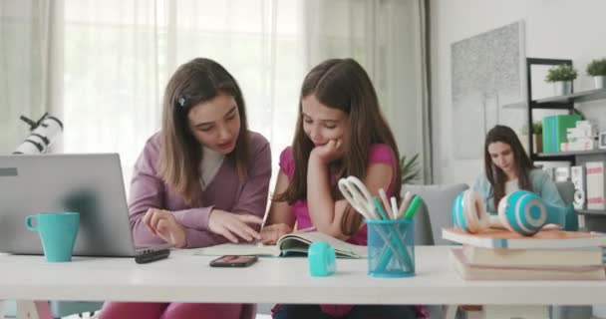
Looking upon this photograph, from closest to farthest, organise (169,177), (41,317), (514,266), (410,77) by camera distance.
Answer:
1. (514,266)
2. (41,317)
3. (169,177)
4. (410,77)

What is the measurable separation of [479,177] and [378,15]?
1.91 m

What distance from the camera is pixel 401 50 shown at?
5113mm

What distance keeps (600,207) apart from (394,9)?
2438 mm

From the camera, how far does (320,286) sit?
0.81 meters

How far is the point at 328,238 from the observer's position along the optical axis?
46.8 inches

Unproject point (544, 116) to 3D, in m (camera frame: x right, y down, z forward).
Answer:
(1.53, -0.27, 3.93)

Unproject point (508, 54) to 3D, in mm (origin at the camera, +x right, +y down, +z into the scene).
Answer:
(1399, -715, 4230)

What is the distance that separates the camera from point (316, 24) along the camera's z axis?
4.84m

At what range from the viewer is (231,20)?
470 centimetres

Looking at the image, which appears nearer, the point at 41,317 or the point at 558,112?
the point at 41,317

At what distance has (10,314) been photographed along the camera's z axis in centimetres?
262

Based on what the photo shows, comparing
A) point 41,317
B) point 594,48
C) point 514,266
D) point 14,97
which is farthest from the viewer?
point 14,97

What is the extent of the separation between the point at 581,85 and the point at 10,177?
3.30 m

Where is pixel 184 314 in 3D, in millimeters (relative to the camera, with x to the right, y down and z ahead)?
(-225, 295, 1186)

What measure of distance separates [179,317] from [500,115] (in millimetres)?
3597

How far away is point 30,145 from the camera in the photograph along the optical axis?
3.54 metres

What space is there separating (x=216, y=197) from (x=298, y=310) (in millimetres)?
486

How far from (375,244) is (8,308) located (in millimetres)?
2205

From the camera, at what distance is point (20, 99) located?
4.25 metres

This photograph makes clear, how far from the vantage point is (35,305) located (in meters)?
1.05

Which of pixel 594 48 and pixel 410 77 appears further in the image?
pixel 410 77

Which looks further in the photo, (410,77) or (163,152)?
(410,77)
